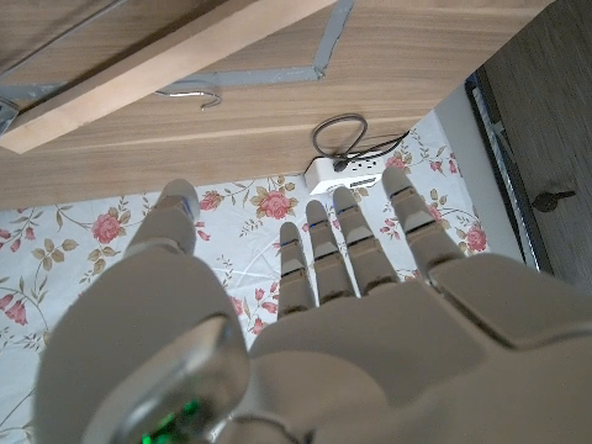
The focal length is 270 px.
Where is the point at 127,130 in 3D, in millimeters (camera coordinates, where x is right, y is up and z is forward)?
(-200, 100, 312)

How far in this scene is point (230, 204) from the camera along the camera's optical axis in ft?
1.707

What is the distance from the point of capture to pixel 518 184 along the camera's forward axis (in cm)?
144.8

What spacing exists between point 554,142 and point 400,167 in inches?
45.18

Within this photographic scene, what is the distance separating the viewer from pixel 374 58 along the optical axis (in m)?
0.306

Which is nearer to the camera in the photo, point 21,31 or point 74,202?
point 21,31

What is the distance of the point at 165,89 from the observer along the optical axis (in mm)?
269

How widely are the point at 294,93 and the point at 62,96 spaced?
0.228 metres

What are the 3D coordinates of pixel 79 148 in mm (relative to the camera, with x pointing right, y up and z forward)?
(-270, 84, 322)

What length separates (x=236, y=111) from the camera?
0.332 m

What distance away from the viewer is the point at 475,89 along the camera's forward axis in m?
1.565

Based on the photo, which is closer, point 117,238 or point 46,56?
point 46,56

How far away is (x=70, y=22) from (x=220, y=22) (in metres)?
0.108

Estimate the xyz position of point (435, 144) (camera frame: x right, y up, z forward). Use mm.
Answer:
(305, 156, 641)

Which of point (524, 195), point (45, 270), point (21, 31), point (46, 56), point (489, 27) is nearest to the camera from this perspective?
point (21, 31)

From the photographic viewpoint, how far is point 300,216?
55.0cm

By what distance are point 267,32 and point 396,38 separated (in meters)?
0.150

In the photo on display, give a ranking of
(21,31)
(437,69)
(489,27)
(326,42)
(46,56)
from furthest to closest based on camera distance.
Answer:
(437,69) → (489,27) → (326,42) → (46,56) → (21,31)

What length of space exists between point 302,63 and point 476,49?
0.207m

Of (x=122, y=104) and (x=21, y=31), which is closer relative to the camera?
(x=21, y=31)

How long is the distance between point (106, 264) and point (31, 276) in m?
0.117

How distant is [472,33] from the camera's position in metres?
0.311

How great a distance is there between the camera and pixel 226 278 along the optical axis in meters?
0.487
